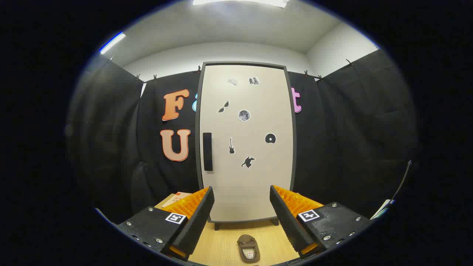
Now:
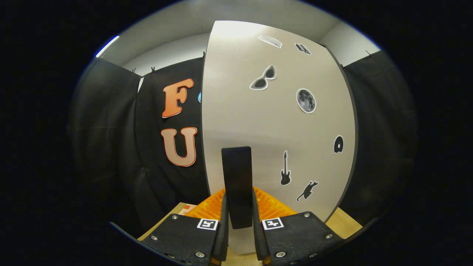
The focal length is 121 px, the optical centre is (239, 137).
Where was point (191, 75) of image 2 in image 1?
[188, 87]
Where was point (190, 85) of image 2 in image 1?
[186, 95]
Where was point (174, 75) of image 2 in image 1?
[173, 84]
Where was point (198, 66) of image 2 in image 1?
[194, 79]
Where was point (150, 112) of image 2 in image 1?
[152, 115]
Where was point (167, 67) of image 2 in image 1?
[167, 76]
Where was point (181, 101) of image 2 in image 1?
[179, 108]
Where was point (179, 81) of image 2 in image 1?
[177, 90]
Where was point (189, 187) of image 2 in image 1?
[180, 179]
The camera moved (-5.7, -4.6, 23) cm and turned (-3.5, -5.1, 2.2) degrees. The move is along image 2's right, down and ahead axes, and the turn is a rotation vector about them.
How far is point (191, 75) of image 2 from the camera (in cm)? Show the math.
Match in image 1: (188, 87)
Lens distortion: too large to triangulate
Depth by eye ≈ 74.6 cm
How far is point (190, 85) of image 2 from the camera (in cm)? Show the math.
Match in image 1: (186, 95)
Lens distortion: too large to triangulate
Depth by eye ≈ 74.9 cm
